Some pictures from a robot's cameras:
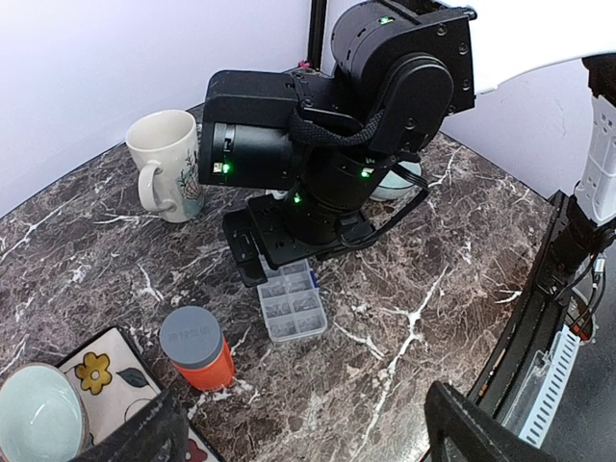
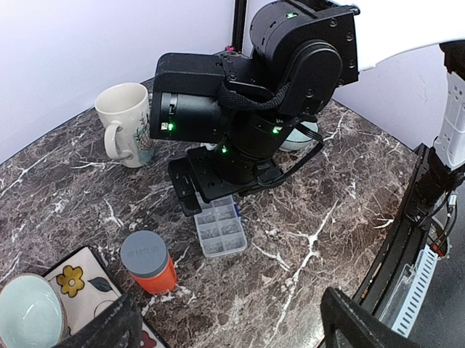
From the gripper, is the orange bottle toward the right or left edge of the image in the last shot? Left.
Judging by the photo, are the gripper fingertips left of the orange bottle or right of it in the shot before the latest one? Right.
